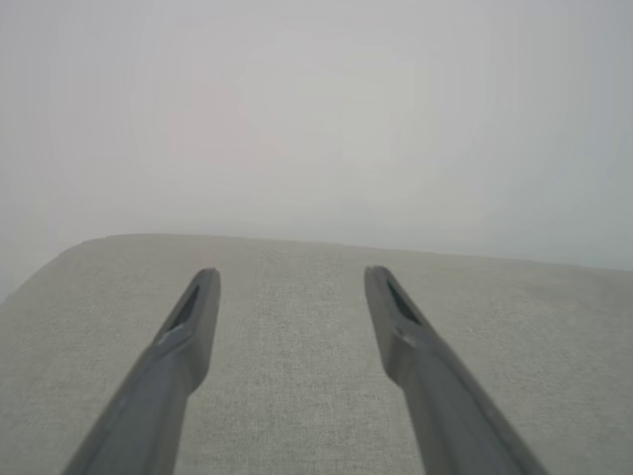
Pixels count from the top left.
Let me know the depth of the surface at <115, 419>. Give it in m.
Maybe 0.062 meters.

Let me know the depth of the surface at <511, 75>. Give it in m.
Maybe 0.557 meters.

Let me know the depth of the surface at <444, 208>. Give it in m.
Maybe 0.666 meters.

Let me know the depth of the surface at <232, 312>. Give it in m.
Maybe 0.338 meters.

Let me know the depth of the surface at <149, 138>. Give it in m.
Maybe 0.564 meters.

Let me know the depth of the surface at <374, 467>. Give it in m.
Maybe 0.227 meters.

